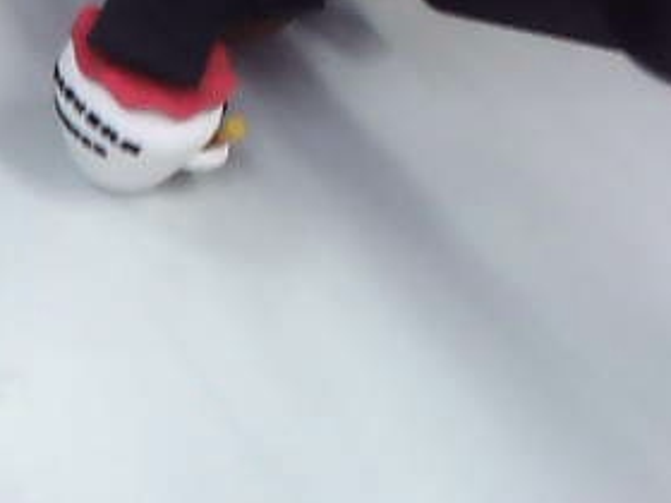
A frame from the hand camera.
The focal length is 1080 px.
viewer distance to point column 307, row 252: 0.366 m
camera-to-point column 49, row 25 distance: 0.395 m
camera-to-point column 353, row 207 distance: 0.392 m
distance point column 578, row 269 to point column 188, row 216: 0.153 m
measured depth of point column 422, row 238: 0.396 m
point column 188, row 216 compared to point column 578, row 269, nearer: point column 188, row 216
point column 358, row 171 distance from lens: 0.408 m
